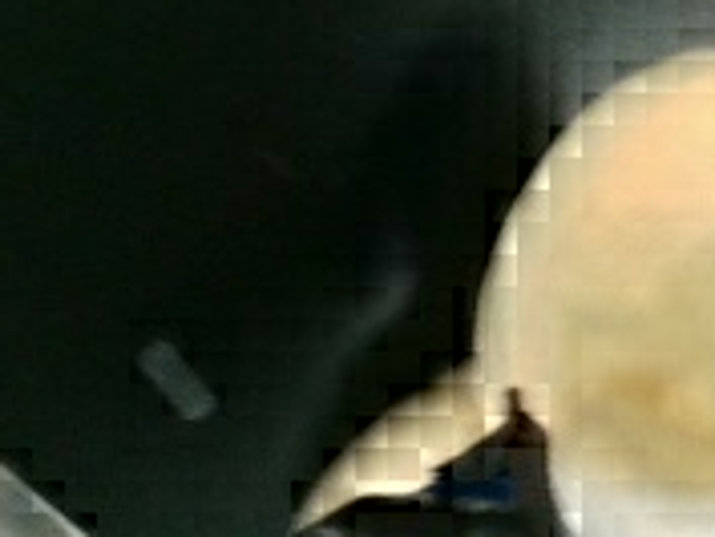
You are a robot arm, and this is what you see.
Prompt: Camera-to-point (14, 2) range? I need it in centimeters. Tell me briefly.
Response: About 37.0cm.

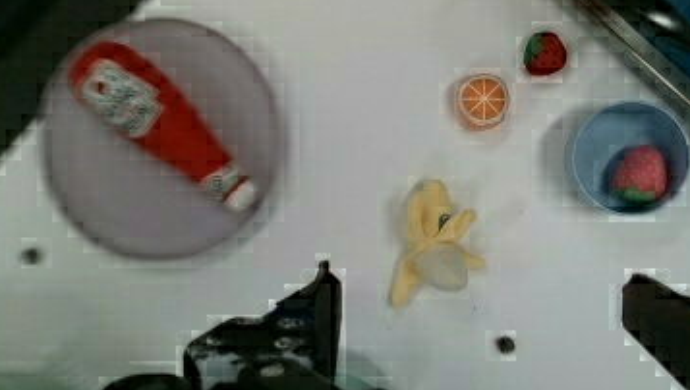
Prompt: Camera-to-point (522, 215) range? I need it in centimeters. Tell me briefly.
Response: About 58.4cm.

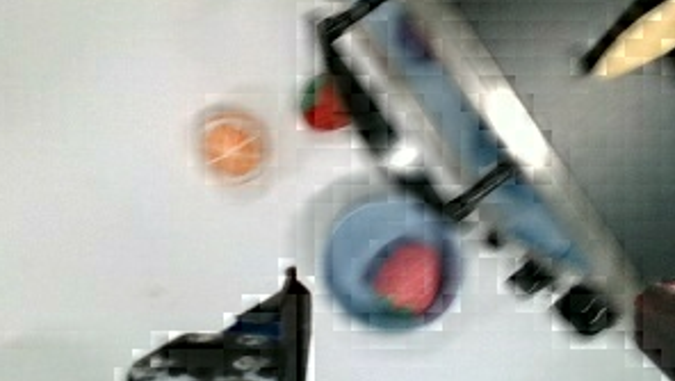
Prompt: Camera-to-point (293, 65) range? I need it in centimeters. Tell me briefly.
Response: About 52.1cm.

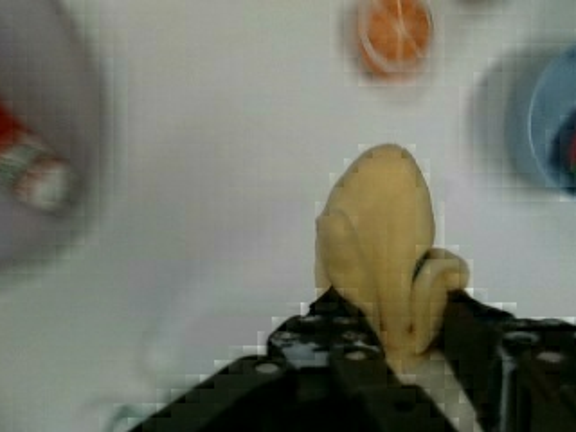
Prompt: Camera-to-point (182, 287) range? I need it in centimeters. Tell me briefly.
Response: About 39.4cm.

